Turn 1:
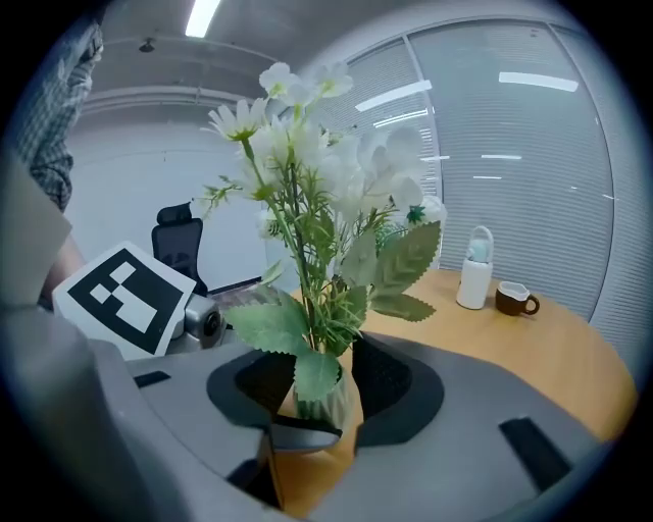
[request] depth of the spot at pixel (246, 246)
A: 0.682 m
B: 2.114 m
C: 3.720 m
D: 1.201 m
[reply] B
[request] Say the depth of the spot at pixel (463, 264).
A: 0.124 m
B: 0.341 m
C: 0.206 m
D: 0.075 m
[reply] B
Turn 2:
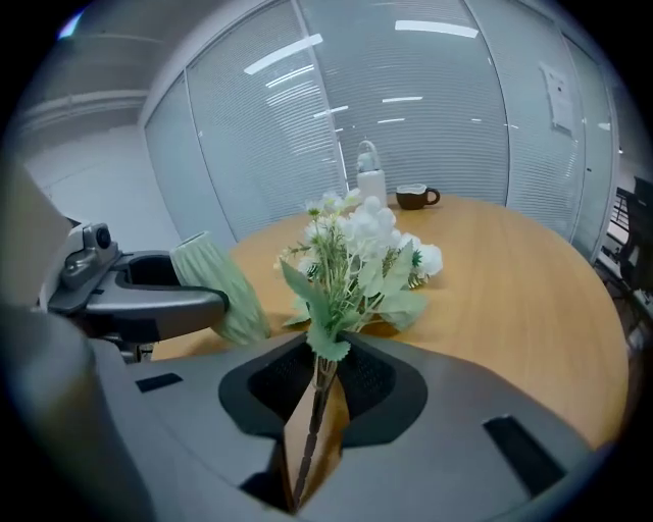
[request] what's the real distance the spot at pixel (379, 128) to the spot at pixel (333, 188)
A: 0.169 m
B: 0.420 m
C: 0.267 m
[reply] B
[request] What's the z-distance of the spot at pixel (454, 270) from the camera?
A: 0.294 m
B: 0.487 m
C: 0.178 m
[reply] C
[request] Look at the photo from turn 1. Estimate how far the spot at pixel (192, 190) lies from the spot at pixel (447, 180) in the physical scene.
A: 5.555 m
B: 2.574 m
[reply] B
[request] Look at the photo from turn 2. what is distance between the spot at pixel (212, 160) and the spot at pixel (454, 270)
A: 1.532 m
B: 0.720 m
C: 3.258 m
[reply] A
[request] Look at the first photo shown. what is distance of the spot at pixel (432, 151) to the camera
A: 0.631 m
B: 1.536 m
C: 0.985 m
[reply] A
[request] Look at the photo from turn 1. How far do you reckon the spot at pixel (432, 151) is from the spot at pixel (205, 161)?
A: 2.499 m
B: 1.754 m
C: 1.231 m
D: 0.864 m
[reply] A
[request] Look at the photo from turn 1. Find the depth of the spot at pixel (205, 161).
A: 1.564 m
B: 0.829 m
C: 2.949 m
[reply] A
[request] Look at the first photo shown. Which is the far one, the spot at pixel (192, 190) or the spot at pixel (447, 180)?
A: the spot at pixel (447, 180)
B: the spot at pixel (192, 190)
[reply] B
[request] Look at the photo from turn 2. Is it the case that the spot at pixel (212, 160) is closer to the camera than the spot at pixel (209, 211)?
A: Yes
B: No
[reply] A
